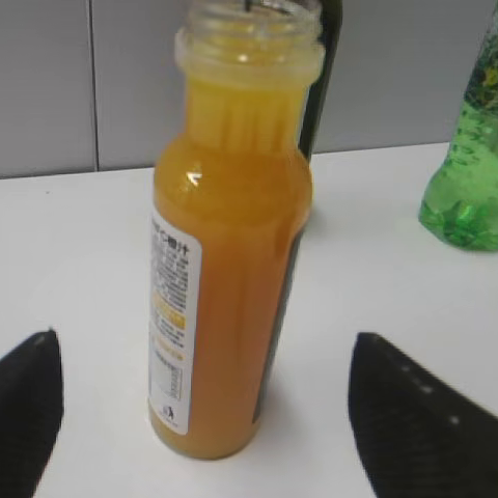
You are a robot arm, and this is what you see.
Input: Along the gripper's forward direction, how far do the fingertips have left to the bottle at (455, 212), in millimeters?
Output: About 227 mm.
Input: The bottle at (455, 212), left or right of the fingertips, and how much, in millimeters?
Output: Right: 170 mm.
